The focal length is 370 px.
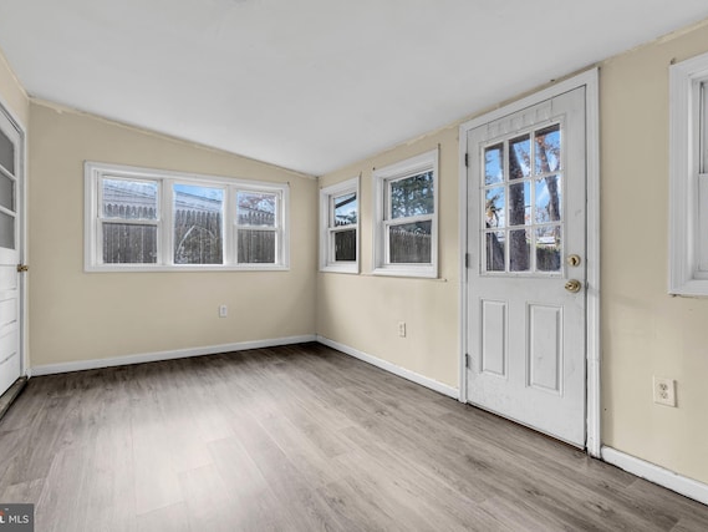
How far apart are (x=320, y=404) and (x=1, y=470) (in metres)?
1.82

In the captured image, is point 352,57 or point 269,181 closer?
point 352,57

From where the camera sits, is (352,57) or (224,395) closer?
(352,57)

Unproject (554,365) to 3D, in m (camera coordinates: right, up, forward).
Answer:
(1.22, -0.60, 2.30)

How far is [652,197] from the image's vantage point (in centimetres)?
188

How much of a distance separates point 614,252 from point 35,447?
341cm

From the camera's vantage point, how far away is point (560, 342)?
89.2 inches

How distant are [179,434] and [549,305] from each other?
95.8 inches

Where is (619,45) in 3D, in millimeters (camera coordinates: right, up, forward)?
(1345, 1120, 1927)

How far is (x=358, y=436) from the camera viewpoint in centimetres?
231

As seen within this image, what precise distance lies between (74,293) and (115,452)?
2.14 m

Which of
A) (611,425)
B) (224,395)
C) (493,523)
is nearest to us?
(493,523)

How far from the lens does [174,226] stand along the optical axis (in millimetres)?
4046

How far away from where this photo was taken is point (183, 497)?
169cm

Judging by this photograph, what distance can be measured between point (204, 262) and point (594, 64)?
388cm

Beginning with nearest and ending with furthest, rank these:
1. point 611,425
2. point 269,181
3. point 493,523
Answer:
1. point 493,523
2. point 611,425
3. point 269,181

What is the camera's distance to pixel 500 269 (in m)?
2.63

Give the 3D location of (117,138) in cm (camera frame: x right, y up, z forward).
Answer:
(-240, 129, 372)

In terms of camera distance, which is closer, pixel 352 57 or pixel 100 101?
pixel 352 57

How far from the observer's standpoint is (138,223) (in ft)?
12.7

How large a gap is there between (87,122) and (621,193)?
4.43 metres

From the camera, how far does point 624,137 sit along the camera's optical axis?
1.99 m

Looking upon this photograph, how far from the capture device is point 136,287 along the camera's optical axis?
3.83m
